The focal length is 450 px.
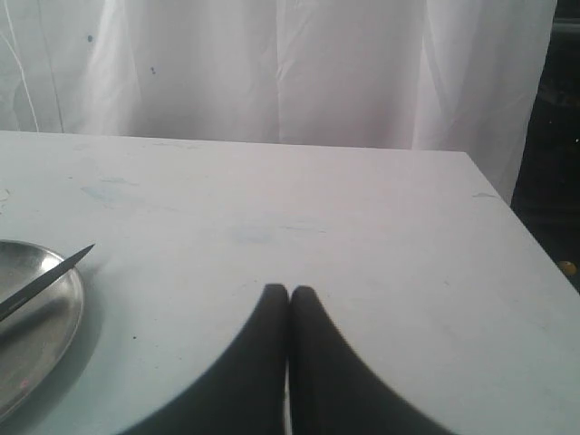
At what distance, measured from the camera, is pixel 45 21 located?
0.72m

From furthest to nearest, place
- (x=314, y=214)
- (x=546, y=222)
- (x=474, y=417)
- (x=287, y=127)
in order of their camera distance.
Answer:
(x=546, y=222)
(x=287, y=127)
(x=314, y=214)
(x=474, y=417)

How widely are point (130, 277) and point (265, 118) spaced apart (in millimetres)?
401

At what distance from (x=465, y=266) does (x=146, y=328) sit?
30.4 cm

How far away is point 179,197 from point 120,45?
312 mm

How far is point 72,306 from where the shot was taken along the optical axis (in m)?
0.39

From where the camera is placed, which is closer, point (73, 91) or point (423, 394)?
point (423, 394)

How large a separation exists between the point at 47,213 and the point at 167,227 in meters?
0.16

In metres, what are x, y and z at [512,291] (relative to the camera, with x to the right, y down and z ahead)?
(0.202, 0.086, 0.409)

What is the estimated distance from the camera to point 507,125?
720 mm

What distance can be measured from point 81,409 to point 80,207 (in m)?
0.31

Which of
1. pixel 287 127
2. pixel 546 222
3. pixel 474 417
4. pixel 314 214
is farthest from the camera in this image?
pixel 546 222

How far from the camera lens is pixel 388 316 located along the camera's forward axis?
0.38 m

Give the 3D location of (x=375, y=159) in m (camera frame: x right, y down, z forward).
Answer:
(0.134, -0.057, 0.691)

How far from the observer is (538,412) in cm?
29.8

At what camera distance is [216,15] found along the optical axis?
692 millimetres

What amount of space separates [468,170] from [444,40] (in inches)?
7.80

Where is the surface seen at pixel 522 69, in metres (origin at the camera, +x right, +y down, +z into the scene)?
(0.350, -0.192, 0.677)

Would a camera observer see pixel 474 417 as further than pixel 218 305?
No

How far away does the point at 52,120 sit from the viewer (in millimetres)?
802

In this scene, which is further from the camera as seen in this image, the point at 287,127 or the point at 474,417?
the point at 287,127

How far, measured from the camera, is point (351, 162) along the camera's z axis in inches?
26.81

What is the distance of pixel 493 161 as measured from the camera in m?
0.75
